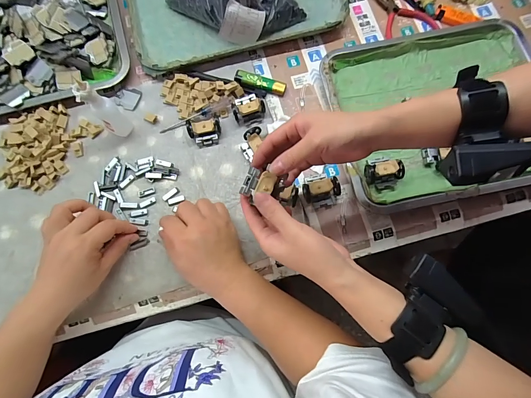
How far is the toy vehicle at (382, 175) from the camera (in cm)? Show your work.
Edges: (363, 175), (404, 175)
Real size ≈ 5.6 cm
Size in pixels = 404 - 363 = 41 px
Focal length ≈ 300 px
Distance = focal length × real size / size in pixels = 300 × 5.6 / 41 = 41.0 cm
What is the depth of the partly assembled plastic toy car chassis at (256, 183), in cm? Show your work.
Edges: (240, 188), (278, 188)
Real size ≈ 4.2 cm
Size in pixels = 278 - 240 = 38 px
Distance = focal length × real size / size in pixels = 300 × 4.2 / 38 = 33.2 cm
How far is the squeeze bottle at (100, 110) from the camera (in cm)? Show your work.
Edges: (76, 81), (131, 132)
Real size ≈ 10.2 cm
Size in pixels = √((131 - 76)² + (132 - 81)²) = 75 px
Distance = focal length × real size / size in pixels = 300 × 10.2 / 75 = 40.8 cm
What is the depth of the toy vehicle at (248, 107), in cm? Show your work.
Edges: (232, 114), (265, 104)
Real size ≈ 5.0 cm
Size in pixels = √((265 - 232)² + (114 - 104)²) = 34 px
Distance = focal length × real size / size in pixels = 300 × 5.0 / 34 = 44.1 cm
